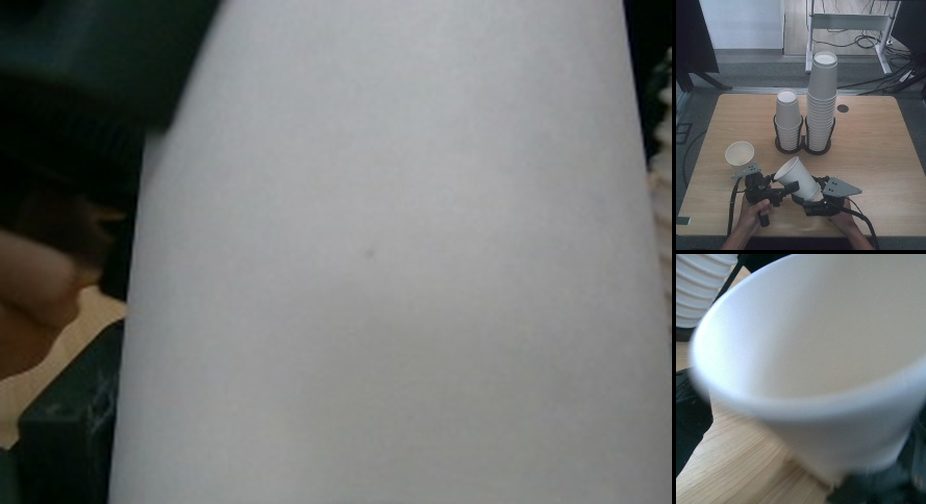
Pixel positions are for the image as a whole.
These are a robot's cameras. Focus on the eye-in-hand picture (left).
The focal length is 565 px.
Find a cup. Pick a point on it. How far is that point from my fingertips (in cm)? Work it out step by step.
Where the fingertips would meet: at (364, 354), depth ~ 11.2 cm
Cup: at (395, 258), depth ~ 5.3 cm
Forward = object depth - fingertip depth = 5.3 - 11.2 = -5.9 cm
Right of the fingertips ~ -0.2 cm
Down from the fingertips ~ -1.3 cm
Total distance = sqrt(forward**2 + right**2 + down**2) = sqrt((-5.9)**2 + (-0.2)**2 + (-1.3)**2) = 6.0 cm
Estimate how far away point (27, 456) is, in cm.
6.5
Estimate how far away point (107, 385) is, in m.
0.071
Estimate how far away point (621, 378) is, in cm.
5.6
